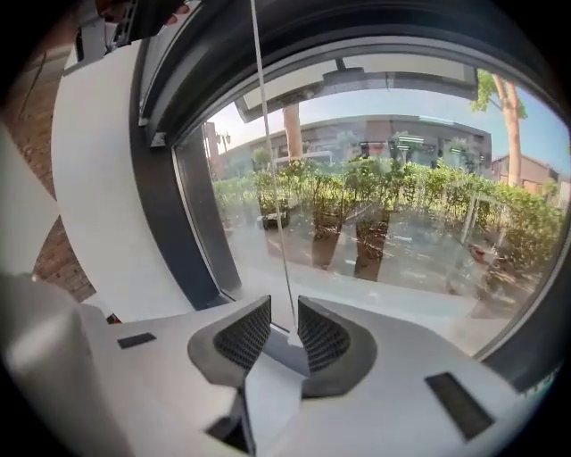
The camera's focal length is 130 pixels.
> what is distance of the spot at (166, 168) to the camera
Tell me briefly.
Relative to the camera, the spot at (166, 168) sits at a depth of 297 mm.
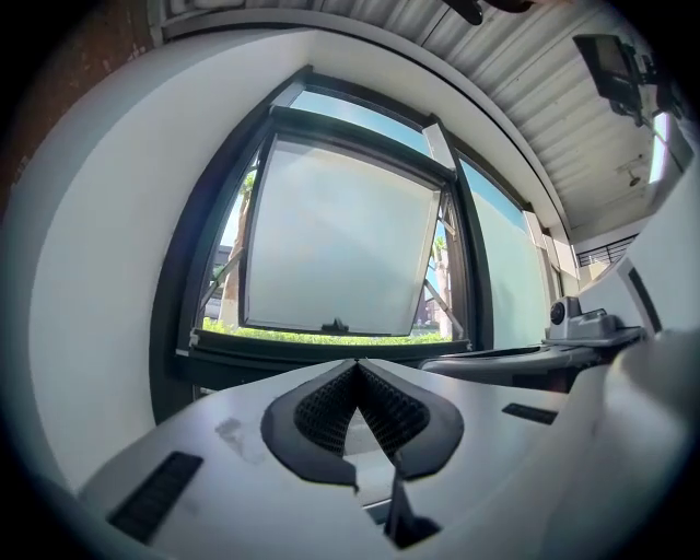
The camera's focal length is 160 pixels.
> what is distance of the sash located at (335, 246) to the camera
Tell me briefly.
Relative to the camera, the sash located at (335, 246) sits at a depth of 668 mm.
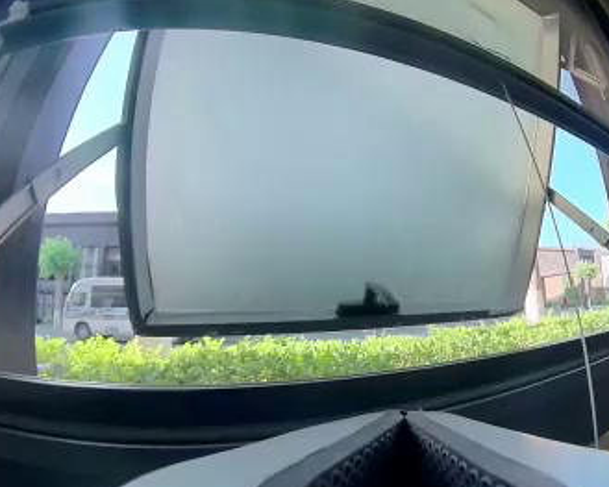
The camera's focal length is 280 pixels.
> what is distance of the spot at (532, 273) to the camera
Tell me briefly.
Relative to the camera, the spot at (532, 273) sits at a depth of 493 mm.
